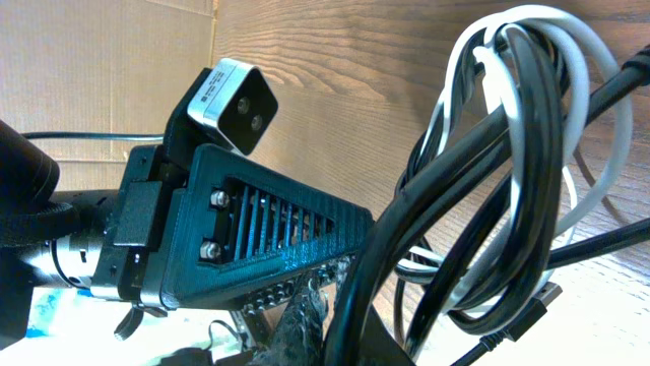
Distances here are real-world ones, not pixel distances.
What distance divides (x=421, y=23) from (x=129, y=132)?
2.499 feet

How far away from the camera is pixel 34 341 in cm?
82.6

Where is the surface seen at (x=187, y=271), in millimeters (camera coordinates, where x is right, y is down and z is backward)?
(-48, 33, -118)

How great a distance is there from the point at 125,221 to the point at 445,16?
0.826 ft

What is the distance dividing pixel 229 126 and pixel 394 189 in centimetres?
16.9

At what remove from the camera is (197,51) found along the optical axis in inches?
31.65

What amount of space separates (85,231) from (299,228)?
0.110 m

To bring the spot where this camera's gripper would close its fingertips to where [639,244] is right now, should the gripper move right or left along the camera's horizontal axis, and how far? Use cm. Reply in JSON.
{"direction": "right", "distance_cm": 15.2}

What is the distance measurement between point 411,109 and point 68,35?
30.02 inches

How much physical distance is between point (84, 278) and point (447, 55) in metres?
0.268

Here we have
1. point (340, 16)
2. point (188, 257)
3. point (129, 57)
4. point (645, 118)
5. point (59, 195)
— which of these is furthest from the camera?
point (129, 57)

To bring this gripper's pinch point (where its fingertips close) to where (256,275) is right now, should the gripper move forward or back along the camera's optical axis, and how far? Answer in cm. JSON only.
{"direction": "forward", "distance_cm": 2.7}

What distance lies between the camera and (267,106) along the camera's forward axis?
0.647 ft

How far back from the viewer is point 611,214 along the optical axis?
0.542 feet

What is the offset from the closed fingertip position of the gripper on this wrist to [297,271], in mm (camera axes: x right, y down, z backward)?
(-9, -1, -30)

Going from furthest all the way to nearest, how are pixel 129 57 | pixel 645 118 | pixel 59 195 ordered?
1. pixel 129 57
2. pixel 59 195
3. pixel 645 118

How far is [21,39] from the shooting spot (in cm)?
64.7

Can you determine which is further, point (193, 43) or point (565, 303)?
point (193, 43)

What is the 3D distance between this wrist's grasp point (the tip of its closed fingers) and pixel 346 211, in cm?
4.3

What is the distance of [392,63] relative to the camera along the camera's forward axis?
0.969ft

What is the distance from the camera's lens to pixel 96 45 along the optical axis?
706 millimetres

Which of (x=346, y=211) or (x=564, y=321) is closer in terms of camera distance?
(x=346, y=211)

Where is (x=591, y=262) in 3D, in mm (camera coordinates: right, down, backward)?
(142, 43, -172)

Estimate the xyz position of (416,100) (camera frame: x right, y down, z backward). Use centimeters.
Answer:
(7.9, -6.7, -27.3)

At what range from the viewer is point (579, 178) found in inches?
6.96

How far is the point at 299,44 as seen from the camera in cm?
44.5

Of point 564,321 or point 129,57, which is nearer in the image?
point 564,321
